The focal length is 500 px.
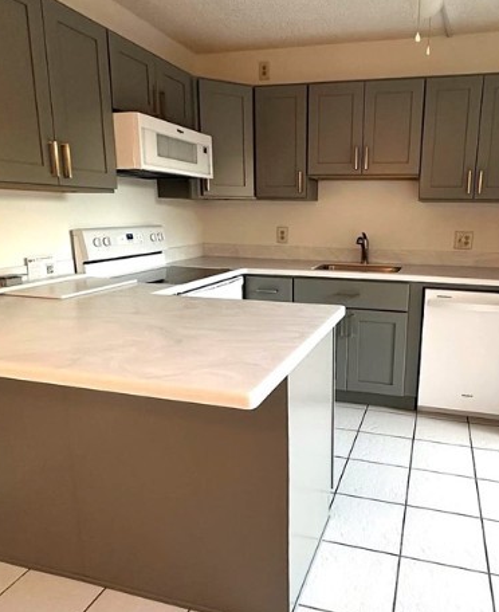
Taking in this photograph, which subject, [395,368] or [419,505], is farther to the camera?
[395,368]

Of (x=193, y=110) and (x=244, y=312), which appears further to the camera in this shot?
(x=193, y=110)

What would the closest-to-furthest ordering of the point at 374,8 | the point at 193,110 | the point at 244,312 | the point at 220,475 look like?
the point at 220,475 < the point at 244,312 < the point at 374,8 < the point at 193,110

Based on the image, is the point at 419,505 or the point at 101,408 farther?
the point at 419,505

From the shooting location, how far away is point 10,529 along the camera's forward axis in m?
1.75

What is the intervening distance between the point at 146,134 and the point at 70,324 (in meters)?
1.31

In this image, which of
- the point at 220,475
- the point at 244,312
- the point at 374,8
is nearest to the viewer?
the point at 220,475

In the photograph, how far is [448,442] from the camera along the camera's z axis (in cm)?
252

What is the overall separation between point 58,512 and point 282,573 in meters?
0.77

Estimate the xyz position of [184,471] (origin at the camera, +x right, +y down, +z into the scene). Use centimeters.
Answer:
(-18, 48, 140)

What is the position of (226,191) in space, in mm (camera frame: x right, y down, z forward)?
(-134, -748, 3469)

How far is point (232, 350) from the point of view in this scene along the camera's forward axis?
125 cm

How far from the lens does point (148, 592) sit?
1.55 meters

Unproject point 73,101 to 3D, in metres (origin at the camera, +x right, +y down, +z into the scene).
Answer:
(-0.71, -0.84, 2.30)

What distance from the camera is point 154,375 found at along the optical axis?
3.59 feet

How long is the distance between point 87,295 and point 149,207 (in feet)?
4.43

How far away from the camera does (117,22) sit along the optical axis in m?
3.01

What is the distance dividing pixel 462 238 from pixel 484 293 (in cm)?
70

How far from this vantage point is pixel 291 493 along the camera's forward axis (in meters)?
1.32

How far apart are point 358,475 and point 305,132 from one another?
87.2 inches

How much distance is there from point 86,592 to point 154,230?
2.23m

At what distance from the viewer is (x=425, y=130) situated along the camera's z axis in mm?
3014

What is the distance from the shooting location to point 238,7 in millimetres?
2942
